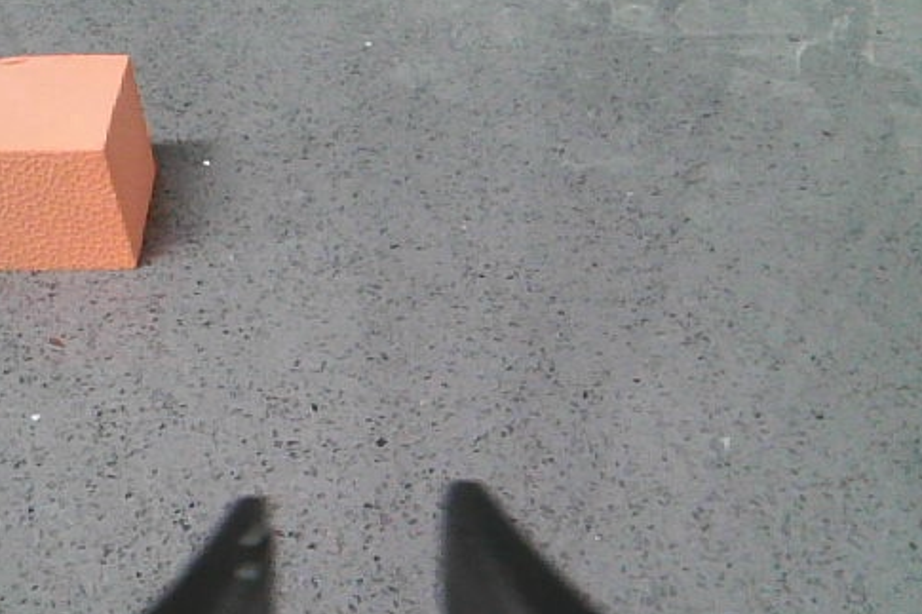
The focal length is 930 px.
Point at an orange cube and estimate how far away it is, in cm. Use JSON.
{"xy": [44, 151], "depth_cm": 32.8}
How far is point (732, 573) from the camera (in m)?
0.280
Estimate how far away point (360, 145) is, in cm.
42.2
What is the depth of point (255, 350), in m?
0.341
